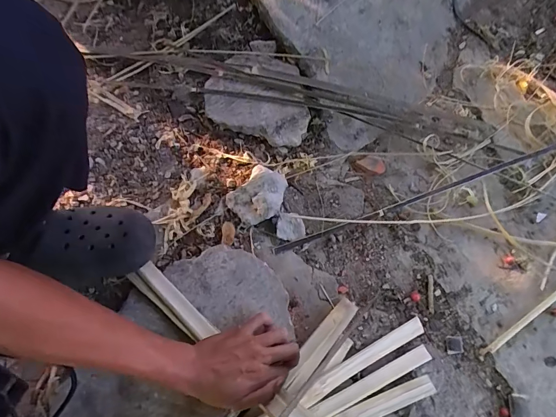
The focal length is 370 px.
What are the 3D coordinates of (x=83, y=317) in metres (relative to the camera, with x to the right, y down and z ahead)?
(-0.191, 0.107, 0.359)

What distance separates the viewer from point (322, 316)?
2.007 feet

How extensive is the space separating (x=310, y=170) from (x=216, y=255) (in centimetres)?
24.8

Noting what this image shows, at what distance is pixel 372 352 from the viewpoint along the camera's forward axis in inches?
22.85

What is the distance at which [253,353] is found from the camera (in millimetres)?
479

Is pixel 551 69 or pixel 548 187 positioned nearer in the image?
pixel 548 187

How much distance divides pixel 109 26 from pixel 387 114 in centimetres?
76.6

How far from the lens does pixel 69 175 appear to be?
1.646 feet

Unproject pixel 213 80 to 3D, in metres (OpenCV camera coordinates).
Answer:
(-0.137, -0.271, 0.773)

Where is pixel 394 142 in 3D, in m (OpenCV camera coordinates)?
(0.237, -0.135, 0.743)

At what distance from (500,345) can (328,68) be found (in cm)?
60.6

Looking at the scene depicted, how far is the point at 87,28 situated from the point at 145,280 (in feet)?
2.418

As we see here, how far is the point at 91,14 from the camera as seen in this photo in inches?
38.42

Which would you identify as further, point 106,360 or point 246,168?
point 246,168

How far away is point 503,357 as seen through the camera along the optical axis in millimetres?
608

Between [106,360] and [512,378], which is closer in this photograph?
[106,360]

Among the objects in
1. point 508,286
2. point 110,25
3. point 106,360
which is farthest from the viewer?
point 110,25

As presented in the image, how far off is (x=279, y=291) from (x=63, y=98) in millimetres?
385

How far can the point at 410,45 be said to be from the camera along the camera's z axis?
32.38 inches

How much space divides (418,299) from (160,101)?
63.8 cm

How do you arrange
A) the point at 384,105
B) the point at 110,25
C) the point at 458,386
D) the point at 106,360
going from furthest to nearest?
the point at 110,25
the point at 384,105
the point at 458,386
the point at 106,360

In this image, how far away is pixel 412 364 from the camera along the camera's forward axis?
0.580m

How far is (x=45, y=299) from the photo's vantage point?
0.332 metres
